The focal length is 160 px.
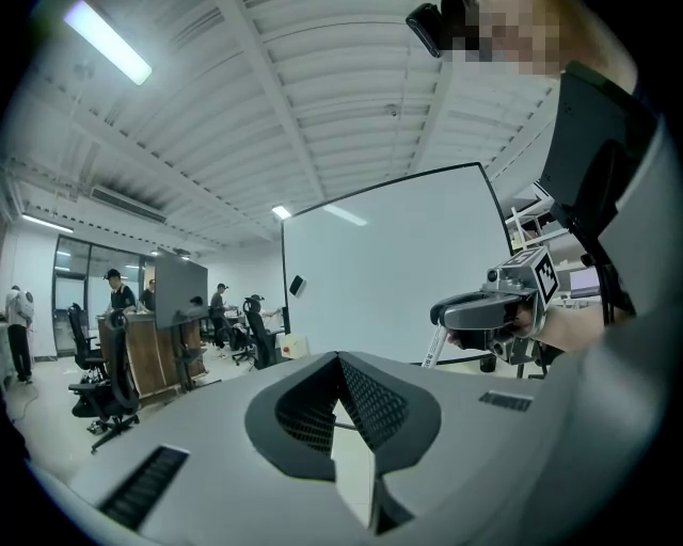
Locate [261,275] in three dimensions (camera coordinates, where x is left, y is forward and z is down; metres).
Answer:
(2.023, 4.089, 0.198)

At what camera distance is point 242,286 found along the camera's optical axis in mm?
4109

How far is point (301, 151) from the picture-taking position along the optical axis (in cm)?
154.4

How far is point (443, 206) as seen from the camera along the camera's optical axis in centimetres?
65.3

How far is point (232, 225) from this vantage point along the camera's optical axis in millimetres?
3350

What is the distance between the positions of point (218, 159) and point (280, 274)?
9.645ft

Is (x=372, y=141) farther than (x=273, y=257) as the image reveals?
No

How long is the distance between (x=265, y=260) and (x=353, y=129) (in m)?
3.667

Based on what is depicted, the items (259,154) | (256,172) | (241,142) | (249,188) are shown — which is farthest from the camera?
(249,188)

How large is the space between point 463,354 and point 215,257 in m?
5.851

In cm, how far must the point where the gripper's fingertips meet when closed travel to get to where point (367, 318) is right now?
67.9

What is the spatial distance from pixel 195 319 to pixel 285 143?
241.5 centimetres

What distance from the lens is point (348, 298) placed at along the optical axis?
0.795 meters

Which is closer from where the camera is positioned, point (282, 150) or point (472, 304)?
point (472, 304)

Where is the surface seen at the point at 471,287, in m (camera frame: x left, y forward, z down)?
(-0.580, 0.580, 0.083)

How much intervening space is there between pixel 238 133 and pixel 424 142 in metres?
2.168

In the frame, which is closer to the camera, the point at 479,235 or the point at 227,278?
the point at 479,235

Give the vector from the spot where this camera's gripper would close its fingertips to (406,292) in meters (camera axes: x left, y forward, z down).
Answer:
(-0.302, 0.582, 0.057)

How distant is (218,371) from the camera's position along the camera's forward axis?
208.2cm

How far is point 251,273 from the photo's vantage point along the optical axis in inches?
162.76

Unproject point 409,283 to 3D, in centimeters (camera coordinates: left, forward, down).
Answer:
(-32.4, 69.0, 6.7)

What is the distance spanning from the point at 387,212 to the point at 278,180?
2.174 meters

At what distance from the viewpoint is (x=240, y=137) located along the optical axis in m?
1.322

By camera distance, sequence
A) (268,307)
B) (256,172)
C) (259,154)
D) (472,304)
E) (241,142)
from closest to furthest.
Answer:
1. (472,304)
2. (241,142)
3. (259,154)
4. (256,172)
5. (268,307)

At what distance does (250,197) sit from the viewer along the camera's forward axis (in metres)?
2.513

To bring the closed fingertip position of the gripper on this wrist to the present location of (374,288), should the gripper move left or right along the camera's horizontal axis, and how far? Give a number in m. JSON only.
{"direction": "right", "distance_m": 0.166}

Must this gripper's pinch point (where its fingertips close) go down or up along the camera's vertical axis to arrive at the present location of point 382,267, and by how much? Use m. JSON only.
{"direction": "up", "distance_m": 0.059}
